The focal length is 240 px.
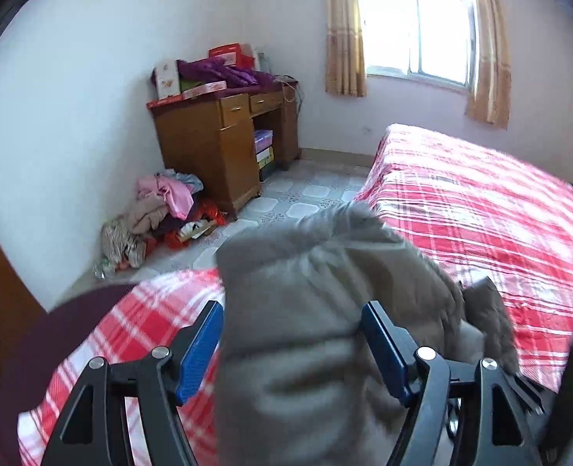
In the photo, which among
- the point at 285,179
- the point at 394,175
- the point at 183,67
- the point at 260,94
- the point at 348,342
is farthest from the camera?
the point at 285,179

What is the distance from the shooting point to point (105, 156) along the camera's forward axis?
1062mm

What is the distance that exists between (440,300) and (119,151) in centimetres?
161.1

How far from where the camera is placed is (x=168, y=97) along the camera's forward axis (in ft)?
3.786

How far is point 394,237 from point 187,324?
210mm

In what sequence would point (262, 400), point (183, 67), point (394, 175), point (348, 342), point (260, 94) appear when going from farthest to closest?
point (260, 94)
point (183, 67)
point (394, 175)
point (348, 342)
point (262, 400)

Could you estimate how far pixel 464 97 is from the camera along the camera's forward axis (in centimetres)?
138.2

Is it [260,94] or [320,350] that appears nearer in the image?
[320,350]

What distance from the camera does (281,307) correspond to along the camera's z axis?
12.8 cm

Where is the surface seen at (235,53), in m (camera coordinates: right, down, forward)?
(-0.414, -1.443, 1.491)

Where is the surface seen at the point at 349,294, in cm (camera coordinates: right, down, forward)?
(3.6, 3.5, 13.2)

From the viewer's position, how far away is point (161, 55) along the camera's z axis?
1.148 metres

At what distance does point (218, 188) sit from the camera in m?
1.448

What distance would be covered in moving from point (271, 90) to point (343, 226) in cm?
174.7

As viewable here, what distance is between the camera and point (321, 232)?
0.544ft

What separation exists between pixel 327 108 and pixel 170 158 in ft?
4.728

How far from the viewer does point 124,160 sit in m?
1.197

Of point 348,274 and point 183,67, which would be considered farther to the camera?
point 183,67

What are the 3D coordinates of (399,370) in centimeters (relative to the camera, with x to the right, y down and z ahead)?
(3.9, 4.7, 6.6)

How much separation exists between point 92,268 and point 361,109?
2407 mm

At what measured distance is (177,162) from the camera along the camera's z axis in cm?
144.9

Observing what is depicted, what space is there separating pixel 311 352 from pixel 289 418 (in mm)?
37

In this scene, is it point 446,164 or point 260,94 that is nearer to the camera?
point 446,164
